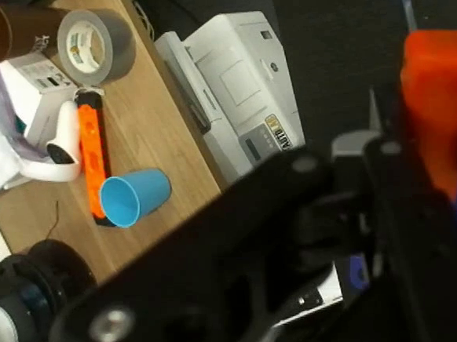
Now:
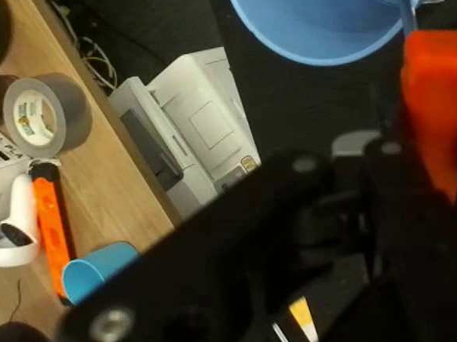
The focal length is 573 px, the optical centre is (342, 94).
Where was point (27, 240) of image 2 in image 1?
[70, 160]
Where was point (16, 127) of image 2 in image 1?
[68, 55]
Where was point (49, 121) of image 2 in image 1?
[97, 53]
